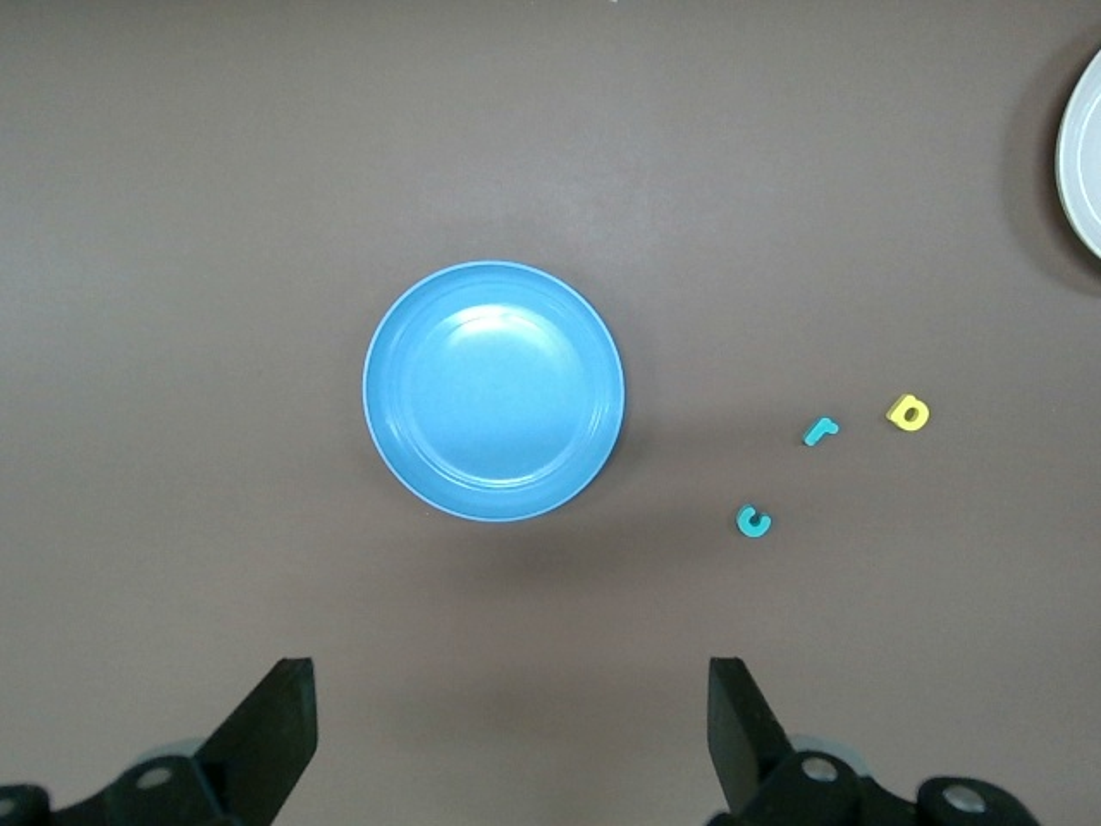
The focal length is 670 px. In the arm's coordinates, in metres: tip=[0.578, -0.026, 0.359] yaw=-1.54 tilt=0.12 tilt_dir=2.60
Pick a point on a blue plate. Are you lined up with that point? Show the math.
Blue plate: pixel (494, 389)
Spot straight below the gripper: (573, 413)
Gap right in the image: about -0.060 m
Gap up in the image: about 0.019 m
Image right, in the arm's axes = (cos(yaw), sin(yaw)) = (cos(-1.54), sin(-1.54)) = (0.031, -1.000)
Image up, in the arm's axes = (-sin(yaw), cos(yaw)) = (1.000, 0.031)
Move = gap right * image right + gap up * image up = -0.060 * (0.031, -1.000) + 0.019 * (1.000, 0.031) = (0.017, 0.061) m
New position = tip + move = (0.578, -0.026) + (0.017, 0.061) = (0.595, 0.035) m
Distance to move = sqrt(0.017^2 + 0.061^2) = 0.063 m
Lined up (within 0.02 m)? 0.063 >= 0.02, so no
